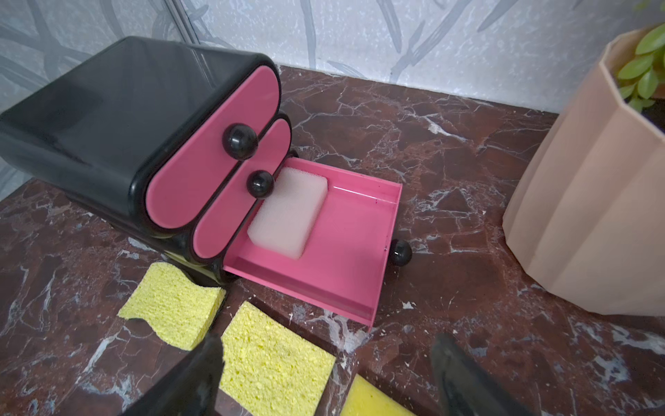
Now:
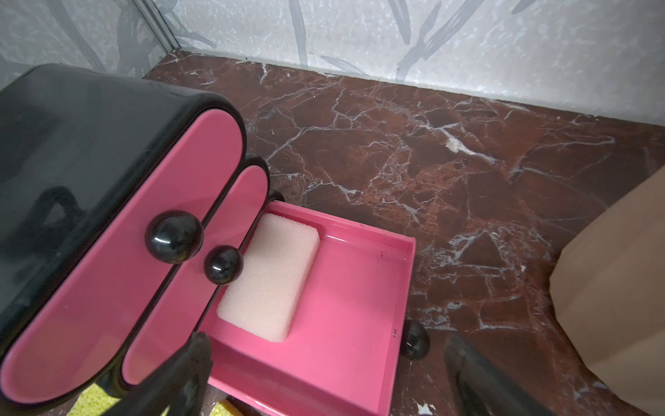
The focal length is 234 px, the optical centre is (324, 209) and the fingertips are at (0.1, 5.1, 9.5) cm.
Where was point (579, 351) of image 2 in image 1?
[521, 264]
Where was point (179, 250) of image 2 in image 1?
[243, 149]
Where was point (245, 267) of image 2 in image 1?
[269, 202]
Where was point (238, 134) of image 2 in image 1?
[276, 90]
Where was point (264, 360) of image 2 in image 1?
[282, 272]
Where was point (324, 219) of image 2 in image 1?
[332, 171]
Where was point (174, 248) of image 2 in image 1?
[240, 146]
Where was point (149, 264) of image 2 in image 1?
[217, 163]
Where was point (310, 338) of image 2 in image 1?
[319, 256]
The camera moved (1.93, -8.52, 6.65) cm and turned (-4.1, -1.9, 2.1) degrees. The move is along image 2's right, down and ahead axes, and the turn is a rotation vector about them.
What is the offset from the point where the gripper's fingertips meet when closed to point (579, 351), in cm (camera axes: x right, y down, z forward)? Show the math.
Match in image 1: (521, 264)
Lens distortion: small
With the camera's turn undone = (521, 264) rotated by (4.1, 1.9, -2.1) degrees = (534, 240)
Shift in y = 240 - 351 = -111 px
Pixels from centre = 240 - 209 = 31 px
Depth = (focal length · move down - pixels from centre · move ahead) / shift = (234 · (-8.52) - 31 · 6.65) / (-111) = (-1993.68 - 206.15) / (-111) = -2199.83 / (-111) = 19.8 cm
Right of the camera ≈ 21.7 cm
Down from the camera ≈ 11.2 cm
From the fingertips = (right, down, depth) - fingertips = (21.7, 11.2, 19.8) - (0.1, 5.1, 9.5) = (21.6, 6.1, 10.3) cm
Would closing now pinch that exact spot? no
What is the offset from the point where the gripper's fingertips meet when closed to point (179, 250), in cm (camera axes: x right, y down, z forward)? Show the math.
Match in image 1: (243, 149)
Lens distortion: small, but non-square pixels can throw off triangulation
Depth by eye ≈ 13.7 cm
Right of the camera ≈ -8.5 cm
Down from the camera ≈ 2.2 cm
From the fingertips = (right, down, depth) - fingertips = (-8.5, 2.2, 13.7) - (0.1, 5.1, 9.5) = (-8.6, -2.9, 4.2) cm
Would closing now pinch that exact spot? no
